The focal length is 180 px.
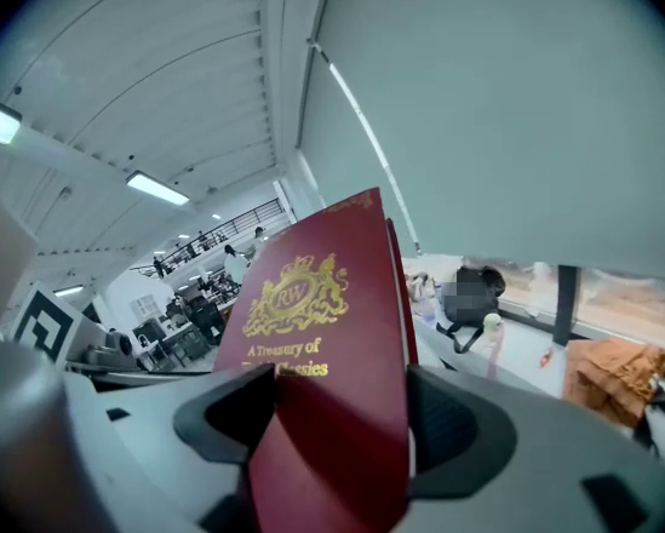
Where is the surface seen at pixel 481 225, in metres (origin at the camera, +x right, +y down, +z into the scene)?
(0.622, -0.177, 0.632)

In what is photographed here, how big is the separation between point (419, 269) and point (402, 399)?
1.39 metres

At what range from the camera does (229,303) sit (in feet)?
10.81

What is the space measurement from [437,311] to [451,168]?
803 millimetres

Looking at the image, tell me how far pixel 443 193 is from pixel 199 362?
451.2cm

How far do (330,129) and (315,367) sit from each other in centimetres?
184.3

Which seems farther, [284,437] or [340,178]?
[340,178]

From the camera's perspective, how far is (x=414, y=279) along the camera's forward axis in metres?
1.27

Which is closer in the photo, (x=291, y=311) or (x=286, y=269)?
(x=291, y=311)

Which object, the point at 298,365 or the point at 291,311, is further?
the point at 291,311

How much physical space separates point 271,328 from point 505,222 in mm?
822

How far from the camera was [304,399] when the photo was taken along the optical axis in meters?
0.08

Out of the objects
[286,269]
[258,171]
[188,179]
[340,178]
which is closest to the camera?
[286,269]

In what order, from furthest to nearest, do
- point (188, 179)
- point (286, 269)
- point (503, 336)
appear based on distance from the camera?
point (188, 179) > point (503, 336) > point (286, 269)

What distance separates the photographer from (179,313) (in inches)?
151.39

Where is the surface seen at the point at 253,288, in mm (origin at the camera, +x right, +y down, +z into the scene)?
(-61, 17, 136)

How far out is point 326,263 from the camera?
0.12 metres

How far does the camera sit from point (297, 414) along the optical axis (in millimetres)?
73

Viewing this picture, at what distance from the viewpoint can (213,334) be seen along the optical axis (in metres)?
2.60

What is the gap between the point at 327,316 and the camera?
3.90 inches

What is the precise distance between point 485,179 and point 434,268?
77.7 centimetres

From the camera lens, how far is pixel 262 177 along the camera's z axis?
328.3 centimetres

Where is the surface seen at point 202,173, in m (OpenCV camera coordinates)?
(-1.981, -1.431, 2.332)
